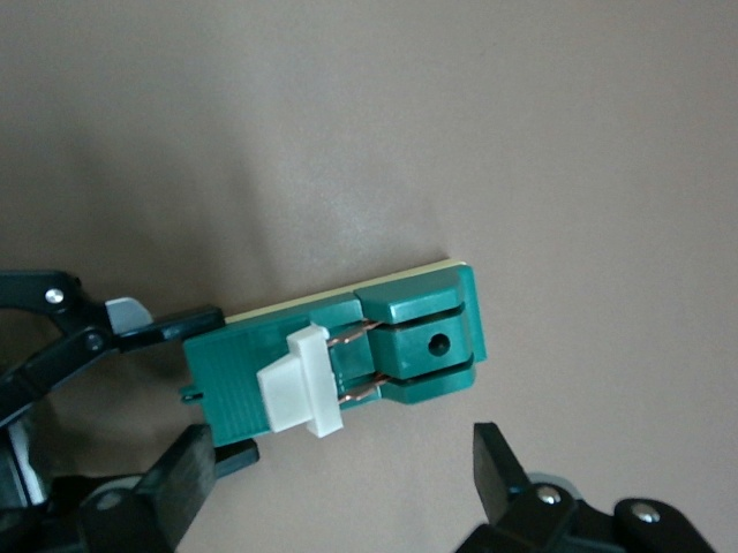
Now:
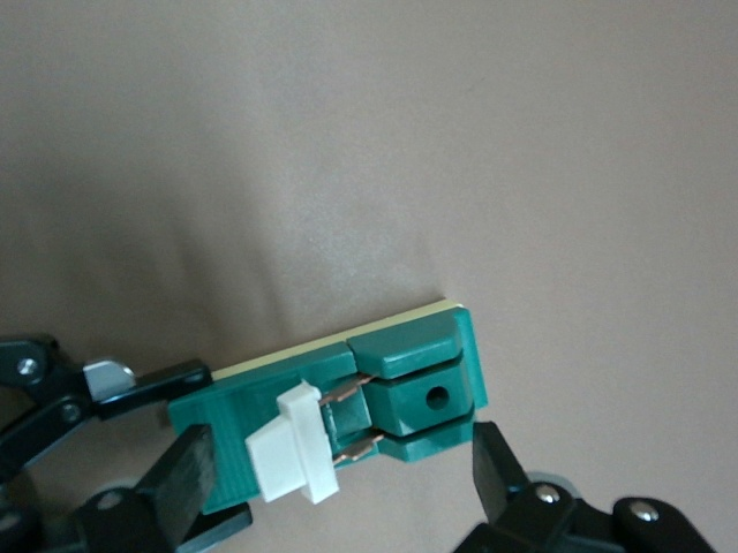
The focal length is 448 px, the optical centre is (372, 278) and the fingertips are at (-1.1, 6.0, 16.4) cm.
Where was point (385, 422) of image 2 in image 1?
[389, 366]
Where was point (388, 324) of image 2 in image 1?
[393, 278]
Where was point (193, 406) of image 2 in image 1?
[207, 343]
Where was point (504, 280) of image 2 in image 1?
[507, 243]
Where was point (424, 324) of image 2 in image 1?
[429, 278]
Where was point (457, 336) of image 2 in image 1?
[460, 289]
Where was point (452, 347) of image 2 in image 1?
[455, 297]
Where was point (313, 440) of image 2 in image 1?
[320, 378]
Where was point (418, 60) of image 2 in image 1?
[431, 23]
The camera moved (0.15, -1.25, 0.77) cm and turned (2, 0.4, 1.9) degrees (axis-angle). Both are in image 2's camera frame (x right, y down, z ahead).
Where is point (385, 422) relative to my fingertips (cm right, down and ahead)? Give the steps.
In image 1: (389, 366)
Lens distortion: small
With the camera's turn undone = (389, 366) rotated by (-2, -0.4, -1.9) degrees = (389, 382)
Parallax in y = 382 - 422 = -40 px
Pixels from centre = 382 - 278 = 104 px
Depth = (focal length · move down - pixels from centre · move ahead) / parallax = (448 · (-1.25) - 104 · 0.77) / (-40) = (-560 - 80.08) / (-40) = -640.08 / (-40) = 16.0 cm
Right of the camera = (x - centre x) · depth / focal length = (385 - 372) · 16.0 / 448 = 0.5 cm
Down from the camera = (y - centre y) · depth / focal length = (422 - 278) · 16.0 / 448 = 5.1 cm
From the fingertips = (right, down, depth) - fingertips = (0.5, 5.1, 16.0) - (-1.1, 6.0, 16.4) = (1.6, -0.9, -0.4) cm
Would the fingertips close on that exact spot? yes
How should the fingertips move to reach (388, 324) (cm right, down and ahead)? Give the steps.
In image 1: (393, 278)
Lens distortion: small
With the camera's turn undone = (393, 278) rotated by (-2, -0.4, -1.9) degrees = (390, 293)
Parallax in y = 293 - 324 = -31 px
Pixels from centre = 293 - 278 = 15 px
Depth = (focal length · move down - pixels from centre · move ahead) / parallax = (448 · (-1.25) - 15 · 0.77) / (-31) = (-560 - 11.55) / (-31) = -571.55 / (-31) = 18.4 cm
Right of the camera = (x - centre x) · depth / focal length = (388 - 372) · 18.4 / 448 = 0.7 cm
Down from the camera = (y - centre y) · depth / focal length = (324 - 278) · 18.4 / 448 = 1.9 cm
From the fingertips = (right, down, depth) - fingertips = (0.7, 1.9, 18.4) - (-1.1, 6.0, 16.4) = (1.8, -4.1, 2.0) cm
Would the fingertips close on that exact spot? no
